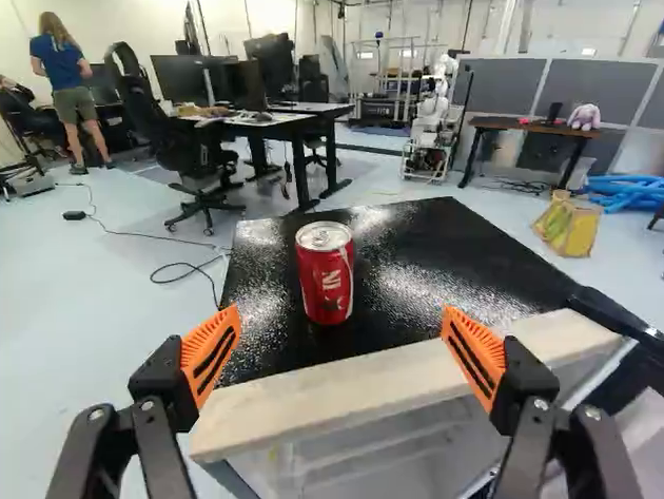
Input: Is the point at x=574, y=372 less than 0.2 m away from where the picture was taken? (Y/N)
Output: N
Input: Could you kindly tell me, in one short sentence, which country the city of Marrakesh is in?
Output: Marrakesh is in Morocco.
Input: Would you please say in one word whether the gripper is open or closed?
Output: Open
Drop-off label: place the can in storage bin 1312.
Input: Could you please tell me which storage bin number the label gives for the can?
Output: Storage bin 1312
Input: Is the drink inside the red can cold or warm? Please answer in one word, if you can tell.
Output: Unknown
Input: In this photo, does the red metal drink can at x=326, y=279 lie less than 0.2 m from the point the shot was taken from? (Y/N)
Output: N
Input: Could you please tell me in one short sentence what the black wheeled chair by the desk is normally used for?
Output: It is normally used for sitting on while working at a desk.
